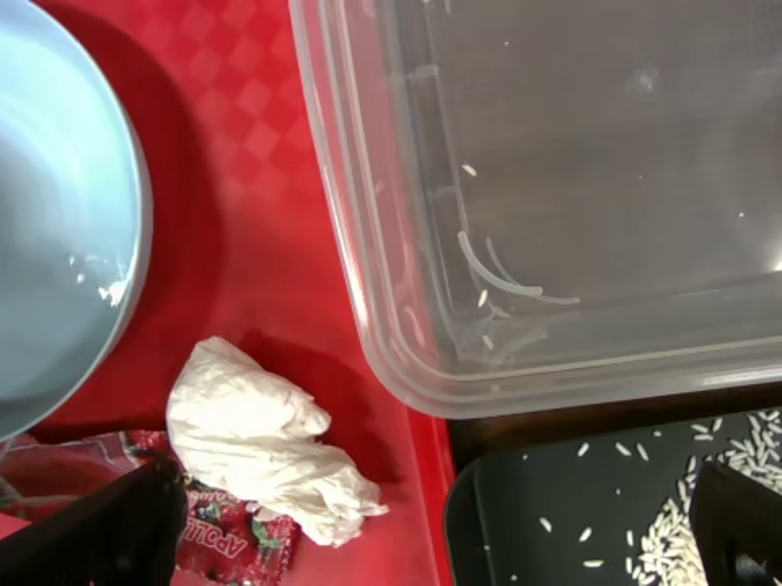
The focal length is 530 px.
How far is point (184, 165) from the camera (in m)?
0.212
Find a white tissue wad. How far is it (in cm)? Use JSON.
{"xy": [245, 420], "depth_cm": 18.0}
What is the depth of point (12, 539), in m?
0.064
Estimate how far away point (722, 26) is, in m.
0.196
